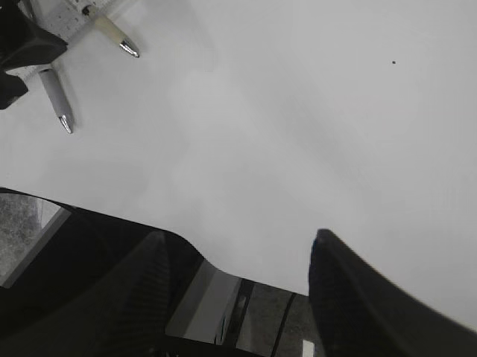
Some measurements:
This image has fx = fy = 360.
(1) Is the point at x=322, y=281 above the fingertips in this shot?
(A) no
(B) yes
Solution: A
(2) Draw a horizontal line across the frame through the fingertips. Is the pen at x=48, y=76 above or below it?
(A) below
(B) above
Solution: B
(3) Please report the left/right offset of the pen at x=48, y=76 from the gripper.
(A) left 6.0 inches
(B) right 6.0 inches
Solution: A
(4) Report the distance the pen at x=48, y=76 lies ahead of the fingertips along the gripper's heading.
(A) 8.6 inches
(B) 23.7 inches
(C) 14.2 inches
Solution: A
